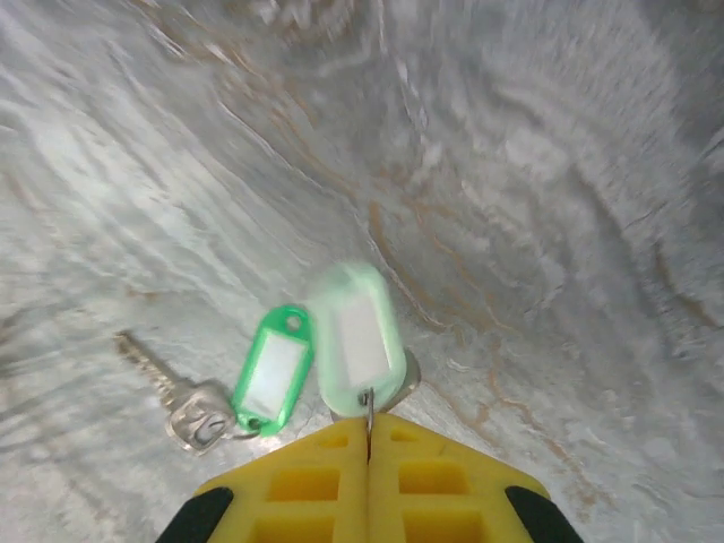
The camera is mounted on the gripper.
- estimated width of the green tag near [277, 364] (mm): 22
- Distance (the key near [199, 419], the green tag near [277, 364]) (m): 0.035
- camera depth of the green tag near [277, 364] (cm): 15.9
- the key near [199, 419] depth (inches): 6.3
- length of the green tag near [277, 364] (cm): 4.9
